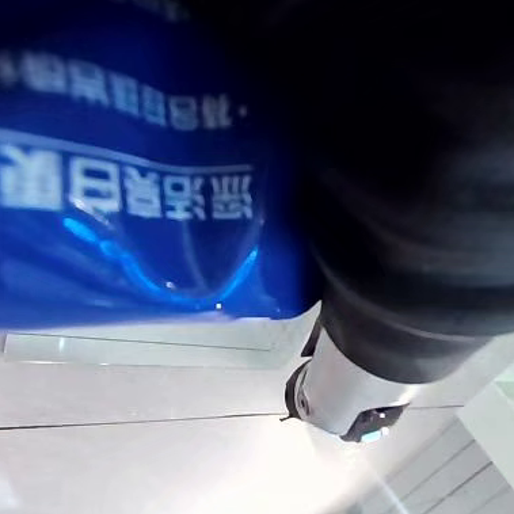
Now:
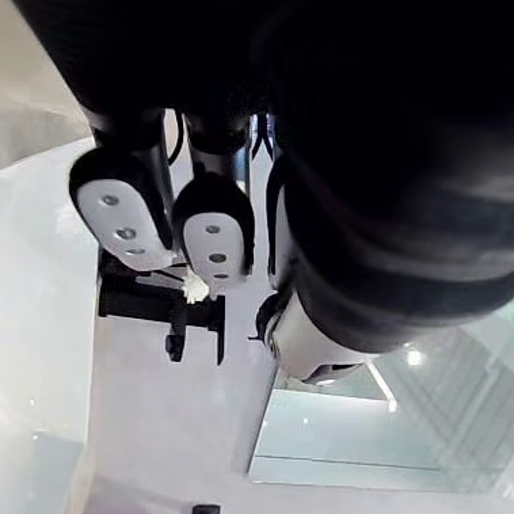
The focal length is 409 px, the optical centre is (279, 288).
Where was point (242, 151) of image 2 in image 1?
moved
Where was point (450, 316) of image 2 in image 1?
on the gripper
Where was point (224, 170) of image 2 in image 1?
moved
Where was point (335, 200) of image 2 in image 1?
on the gripper
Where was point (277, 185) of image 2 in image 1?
on the gripper
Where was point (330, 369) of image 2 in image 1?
on the gripper
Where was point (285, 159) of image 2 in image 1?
on the gripper
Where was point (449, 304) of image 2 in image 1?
on the gripper
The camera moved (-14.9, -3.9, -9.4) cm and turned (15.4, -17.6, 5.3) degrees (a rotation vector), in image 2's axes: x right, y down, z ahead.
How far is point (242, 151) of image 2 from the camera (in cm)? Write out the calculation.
In image 1: it moved, so can't triangulate
Depth ≈ 10.2 cm
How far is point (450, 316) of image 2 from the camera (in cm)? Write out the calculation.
In image 1: it moves with the camera, so can't triangulate
Depth ≈ 6.9 cm
